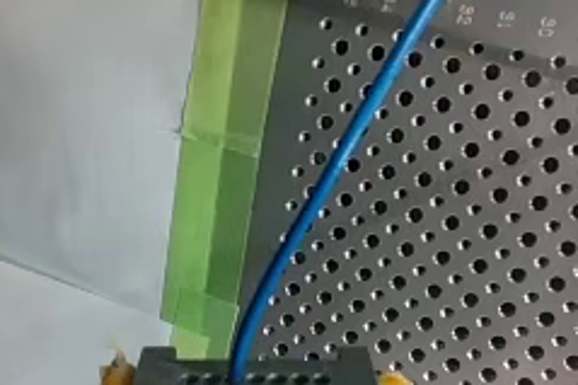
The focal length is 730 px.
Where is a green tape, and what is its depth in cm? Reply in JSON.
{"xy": [228, 30], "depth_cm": 41.3}
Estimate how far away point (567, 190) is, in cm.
37.9
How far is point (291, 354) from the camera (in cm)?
45.3
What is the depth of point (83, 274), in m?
0.488
